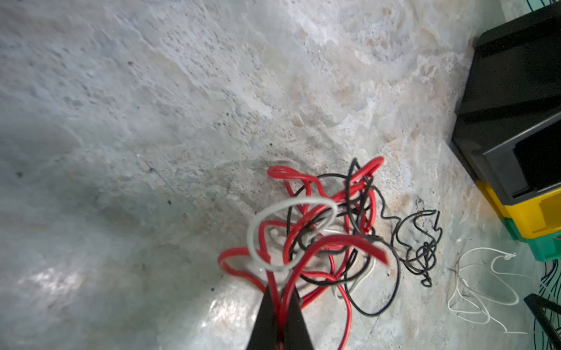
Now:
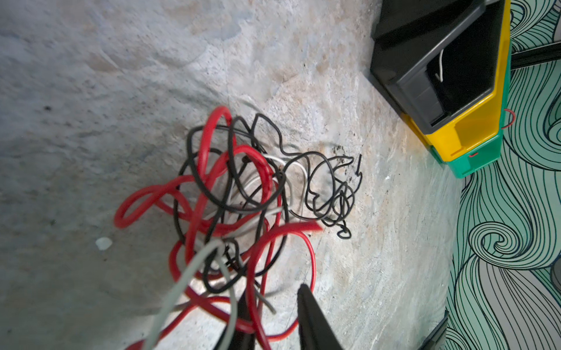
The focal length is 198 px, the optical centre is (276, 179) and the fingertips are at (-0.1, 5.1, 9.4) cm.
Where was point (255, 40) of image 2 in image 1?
[374, 112]
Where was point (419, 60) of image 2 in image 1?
[509, 139]
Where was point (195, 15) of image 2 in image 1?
[345, 95]
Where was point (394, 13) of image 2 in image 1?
[481, 97]
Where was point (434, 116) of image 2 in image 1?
[517, 189]
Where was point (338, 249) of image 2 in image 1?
[409, 297]
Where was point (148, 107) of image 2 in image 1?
[311, 150]
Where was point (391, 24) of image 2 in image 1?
[477, 105]
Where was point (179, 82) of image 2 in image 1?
[329, 136]
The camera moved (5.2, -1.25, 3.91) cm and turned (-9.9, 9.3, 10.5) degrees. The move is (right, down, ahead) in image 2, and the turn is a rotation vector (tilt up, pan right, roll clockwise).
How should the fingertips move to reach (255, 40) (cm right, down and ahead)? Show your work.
In image 1: (374, 112)
Lens distortion: small
With the camera's turn undone = (374, 112) rotated by (9.9, -9.3, -10.5) degrees = (326, 62)
Shift in x = 326 - 255 = 71 px
Pixels from centre = 326 - 276 = 50 px
Depth = (focal length * move right - pixels from centre * move ahead) / shift = (198 * 5.2 - 50 * 3.91) / 71 = (1029.6 - 195.5) / 71 = 834.1 / 71 = 11.7 cm
Right of the camera ≈ -1.2 cm
Down from the camera ≈ -7.7 cm
Offset = (right, down, depth) - fingertips = (-1.2, -7.7, 11.7) - (-0.1, 5.1, 9.4) = (-1.1, -12.8, 2.3) cm
Is that point where the fingertips would close? no
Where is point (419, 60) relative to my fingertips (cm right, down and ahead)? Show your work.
In image 1: (509, 139)
Lens distortion: small
With the camera's turn undone = (509, 139) rotated by (9.9, -9.3, -10.5) degrees = (443, 75)
Shift in x = 443 - 419 = 24 px
Pixels from centre = 443 - 276 = 167 px
Depth = (focal length * move right - pixels from centre * move ahead) / shift = (198 * 5.2 - 167 * 3.91) / 24 = (1029.6 - 652.97) / 24 = 376.63 / 24 = 15.7 cm
Right of the camera ≈ 11.4 cm
Down from the camera ≈ -8.9 cm
Offset = (right, down, depth) - fingertips = (11.4, -8.9, 15.7) - (-0.1, 5.1, 9.4) = (11.5, -14.0, 6.3) cm
Is that point where the fingertips would close? no
